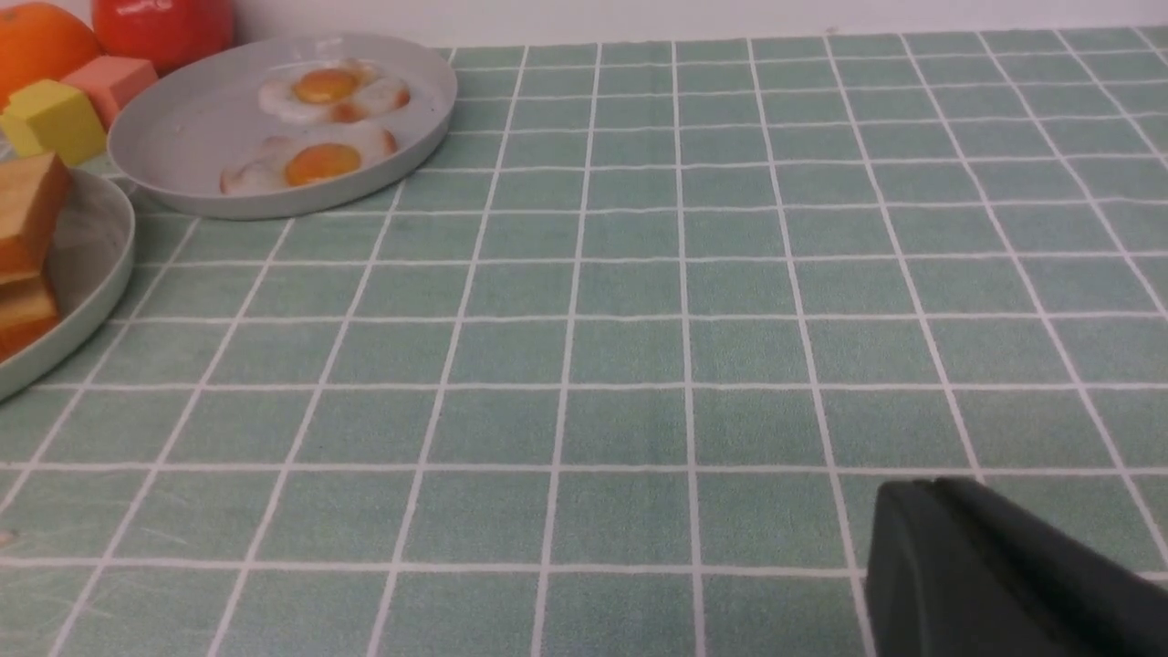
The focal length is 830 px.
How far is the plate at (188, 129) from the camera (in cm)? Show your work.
Actual size ≈ 17.9 cm
Edges: (109, 156), (455, 98)
Size in pixels = √((455 − 109)² + (156 − 98)²) = 351 px
Distance from the camera = focal length × actual size / size in pixels = 830 × 17.9 / 351 = 42.3 cm
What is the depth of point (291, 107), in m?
0.478
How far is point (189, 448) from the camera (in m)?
0.304
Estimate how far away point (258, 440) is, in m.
0.305
